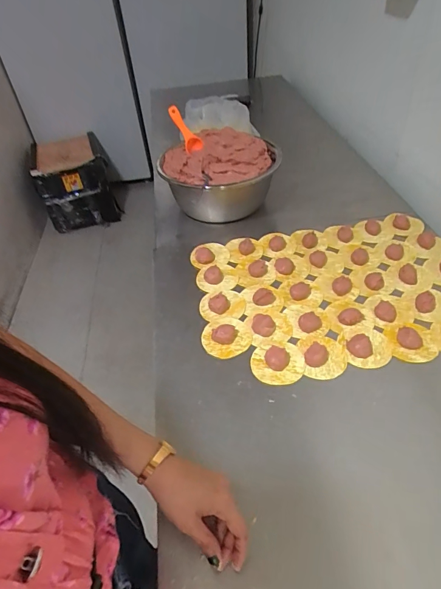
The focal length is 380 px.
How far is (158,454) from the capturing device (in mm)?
410

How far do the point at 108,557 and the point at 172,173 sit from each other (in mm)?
747

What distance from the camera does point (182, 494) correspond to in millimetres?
396

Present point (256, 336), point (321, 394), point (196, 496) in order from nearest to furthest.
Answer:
point (196, 496), point (321, 394), point (256, 336)

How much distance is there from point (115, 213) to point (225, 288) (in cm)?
180.4

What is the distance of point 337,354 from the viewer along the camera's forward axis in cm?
61.2

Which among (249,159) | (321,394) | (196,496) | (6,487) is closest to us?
(6,487)

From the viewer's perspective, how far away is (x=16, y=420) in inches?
8.51

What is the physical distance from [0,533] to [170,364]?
425 millimetres

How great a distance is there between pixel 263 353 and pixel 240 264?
0.227 m

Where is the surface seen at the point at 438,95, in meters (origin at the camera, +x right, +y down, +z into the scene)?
(0.440, -0.400, 0.768)

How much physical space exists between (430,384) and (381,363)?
0.240 ft

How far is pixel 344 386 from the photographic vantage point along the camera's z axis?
572 mm

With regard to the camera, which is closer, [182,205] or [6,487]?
[6,487]

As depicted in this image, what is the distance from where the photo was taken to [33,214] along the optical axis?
221.8 cm

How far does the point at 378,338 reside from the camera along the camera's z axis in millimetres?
628

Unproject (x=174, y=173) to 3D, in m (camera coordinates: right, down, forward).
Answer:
(-0.104, -0.274, 0.866)

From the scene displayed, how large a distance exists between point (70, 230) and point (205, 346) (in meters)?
1.958

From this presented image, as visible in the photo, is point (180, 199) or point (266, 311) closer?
point (266, 311)

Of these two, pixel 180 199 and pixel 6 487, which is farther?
pixel 180 199

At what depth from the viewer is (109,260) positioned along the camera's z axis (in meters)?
2.364

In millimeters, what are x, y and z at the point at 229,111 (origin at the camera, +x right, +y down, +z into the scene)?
(25, -519, 1082)

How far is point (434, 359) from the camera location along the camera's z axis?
1.920ft
